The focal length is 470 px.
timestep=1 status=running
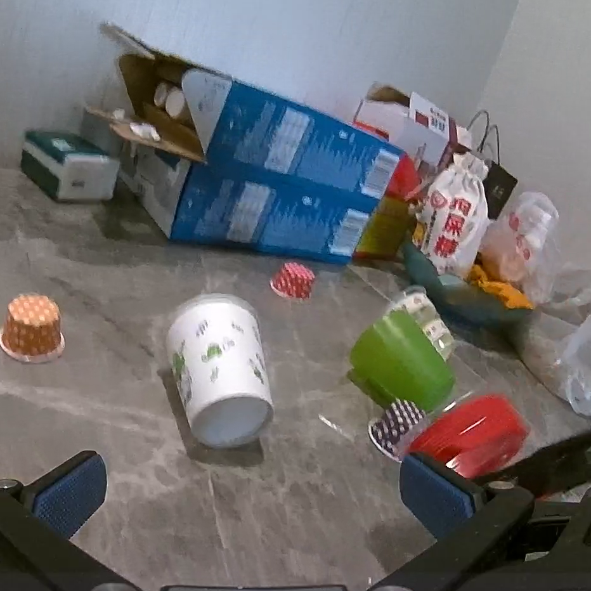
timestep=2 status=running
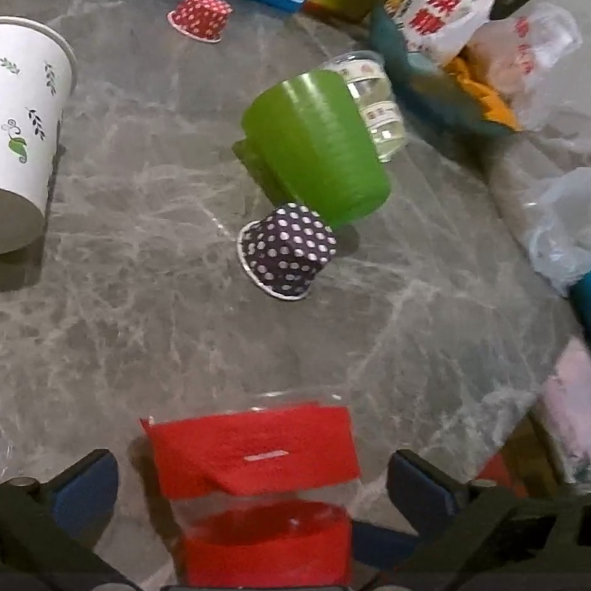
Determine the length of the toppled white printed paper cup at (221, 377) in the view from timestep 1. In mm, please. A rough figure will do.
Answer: ~103 millimeters
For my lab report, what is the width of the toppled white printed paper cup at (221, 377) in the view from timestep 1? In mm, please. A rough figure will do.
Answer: ~60 millimeters
